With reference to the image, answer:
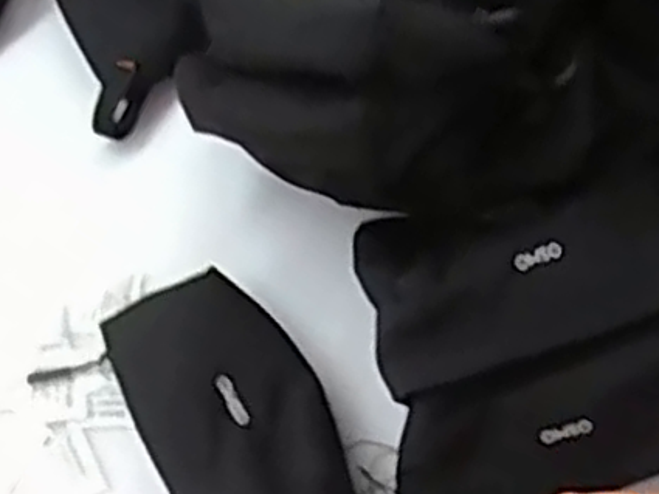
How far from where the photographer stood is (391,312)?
53.3 centimetres

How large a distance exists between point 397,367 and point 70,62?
1.053 ft

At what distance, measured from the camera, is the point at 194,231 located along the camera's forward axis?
66.2 centimetres

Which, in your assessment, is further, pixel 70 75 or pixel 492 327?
pixel 70 75

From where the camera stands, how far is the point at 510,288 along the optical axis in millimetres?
540

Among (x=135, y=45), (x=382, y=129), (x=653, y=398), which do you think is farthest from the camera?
(x=135, y=45)

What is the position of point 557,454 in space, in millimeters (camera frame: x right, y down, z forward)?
(119, 108, 544)

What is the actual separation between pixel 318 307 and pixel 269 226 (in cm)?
6.1

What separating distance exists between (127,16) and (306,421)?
293 mm

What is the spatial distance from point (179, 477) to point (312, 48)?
23.7 cm

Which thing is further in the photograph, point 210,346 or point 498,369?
point 210,346

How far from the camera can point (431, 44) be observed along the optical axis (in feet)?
1.565

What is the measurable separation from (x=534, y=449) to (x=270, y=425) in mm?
142

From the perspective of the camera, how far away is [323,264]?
654mm

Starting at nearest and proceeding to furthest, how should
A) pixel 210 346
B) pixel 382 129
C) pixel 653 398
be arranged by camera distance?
pixel 382 129 < pixel 653 398 < pixel 210 346

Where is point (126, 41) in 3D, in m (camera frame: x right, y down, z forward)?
(-0.131, -0.134, 0.682)

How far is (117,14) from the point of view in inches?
27.14

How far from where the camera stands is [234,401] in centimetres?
58.3

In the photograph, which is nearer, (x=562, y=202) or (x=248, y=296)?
(x=562, y=202)

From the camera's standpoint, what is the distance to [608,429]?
539mm

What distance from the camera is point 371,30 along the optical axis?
1.513ft

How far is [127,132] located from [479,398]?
293 mm

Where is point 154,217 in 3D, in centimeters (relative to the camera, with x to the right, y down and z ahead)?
(-10.8, -1.9, 66.1)
